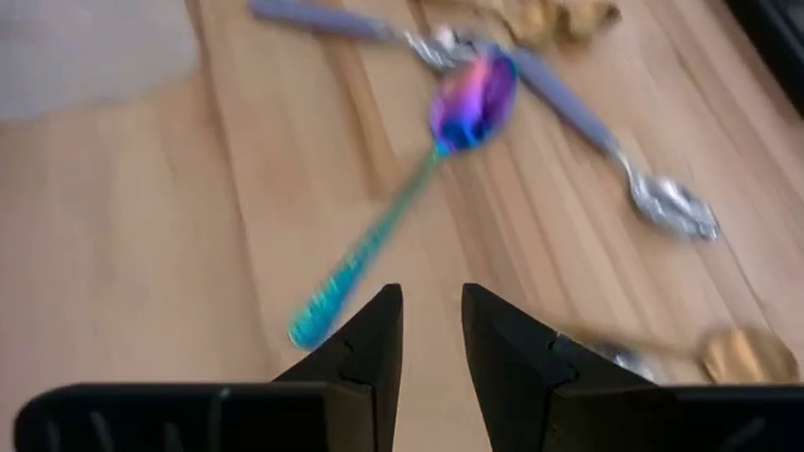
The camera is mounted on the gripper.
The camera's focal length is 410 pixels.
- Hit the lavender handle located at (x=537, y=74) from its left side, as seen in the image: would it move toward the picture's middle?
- no
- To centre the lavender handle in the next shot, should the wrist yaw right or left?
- right
